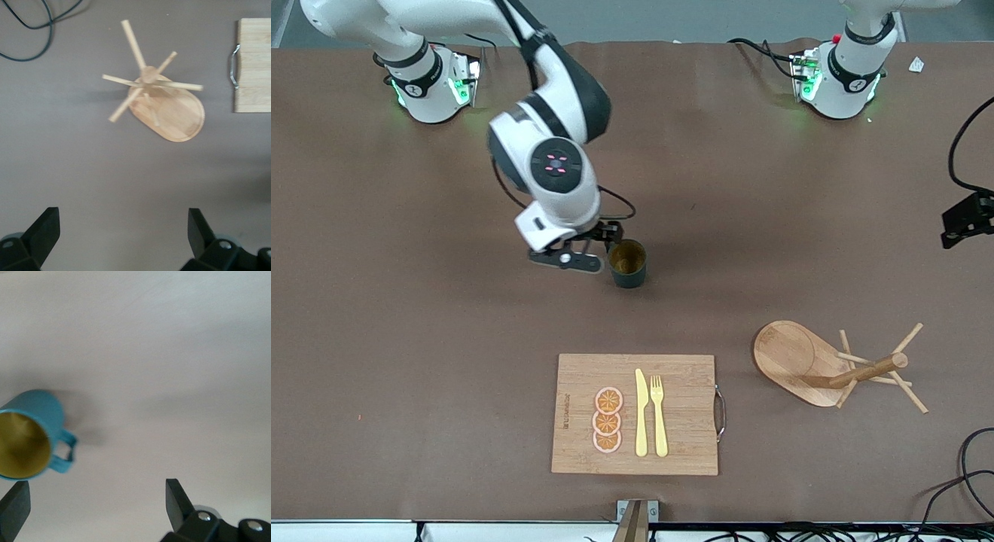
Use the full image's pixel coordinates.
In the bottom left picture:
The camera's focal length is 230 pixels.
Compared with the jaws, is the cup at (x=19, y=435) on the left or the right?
Left, I think.
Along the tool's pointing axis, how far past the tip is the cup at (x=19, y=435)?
13.7 cm more.
